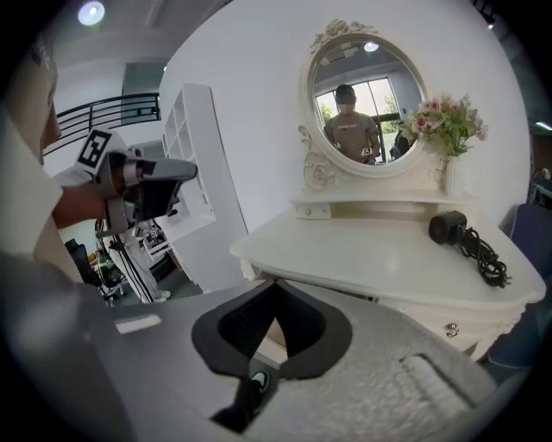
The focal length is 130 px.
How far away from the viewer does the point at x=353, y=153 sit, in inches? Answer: 17.9 inches
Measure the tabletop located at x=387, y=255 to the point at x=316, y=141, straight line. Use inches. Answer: 19.3 inches
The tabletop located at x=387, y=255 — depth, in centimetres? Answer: 24.7 centimetres
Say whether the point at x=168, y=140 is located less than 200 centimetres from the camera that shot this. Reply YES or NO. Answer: YES
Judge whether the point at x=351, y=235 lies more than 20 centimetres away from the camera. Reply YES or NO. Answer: YES
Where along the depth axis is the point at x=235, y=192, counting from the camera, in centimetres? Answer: 105.9 centimetres
